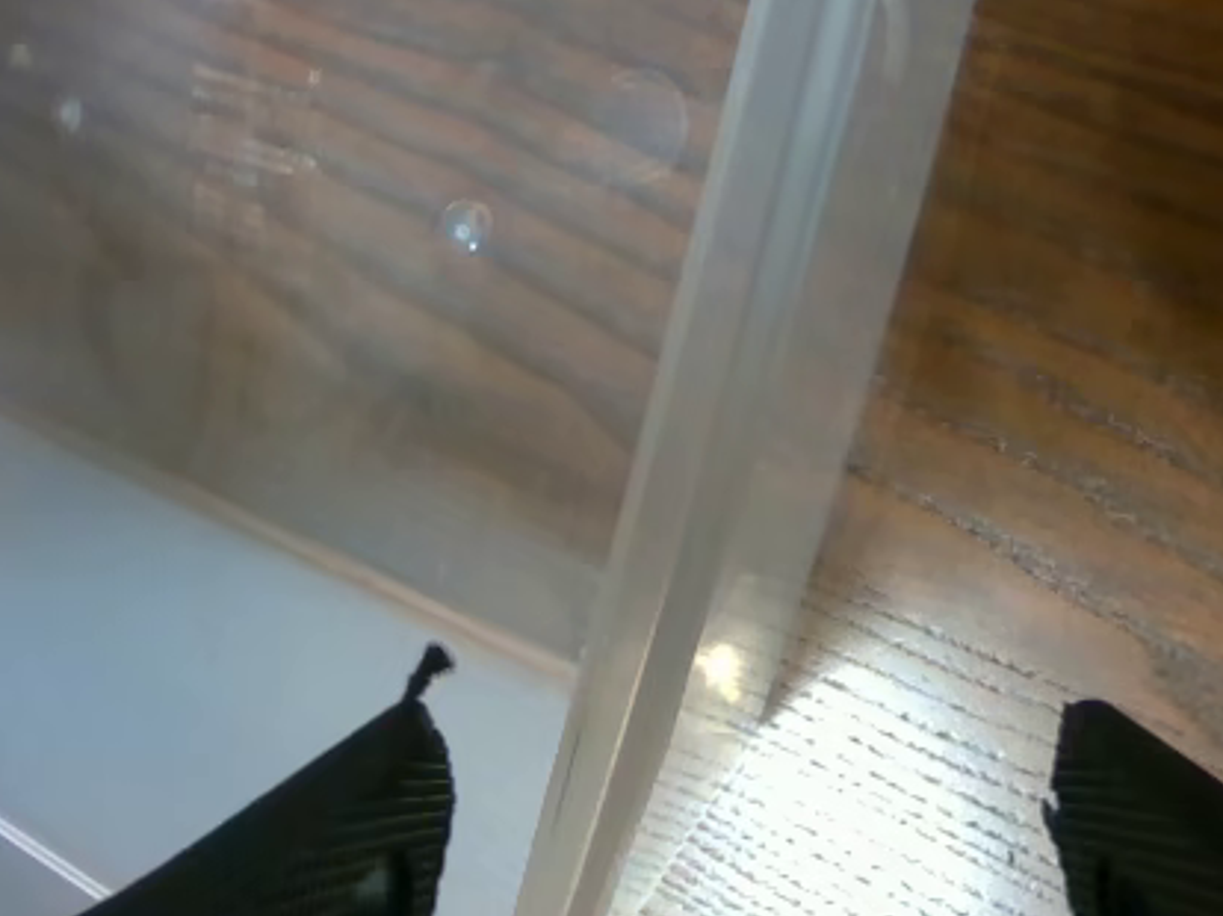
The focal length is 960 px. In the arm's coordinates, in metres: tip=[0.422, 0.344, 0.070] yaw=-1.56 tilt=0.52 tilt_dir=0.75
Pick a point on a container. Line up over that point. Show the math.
Container: pixel (361, 217)
Spot straight below the gripper: (905, 609)
Offset right in the picture ≈ -0.116 m
Offset up in the picture ≈ 0.073 m
Picture right, in the arm's axes = (cos(yaw), sin(yaw)) = (cos(-1.56), sin(-1.56)) = (0.011, -1.000)
Picture up, in the arm's axes = (-sin(yaw), cos(yaw)) = (1.000, 0.011)
Move = offset right × picture right + offset up × picture up = -0.116 × (0.011, -1.000) + 0.073 × (1.000, 0.011) = (0.072, 0.117) m
Goal = tip + move = (0.422, 0.344) + (0.072, 0.117) = (0.494, 0.461) m
Length of the move = √(0.072² + 0.117²) = 0.137 m
Lined up to begin with (within 0.02 m)? 0.137 ≥ 0.02, so no
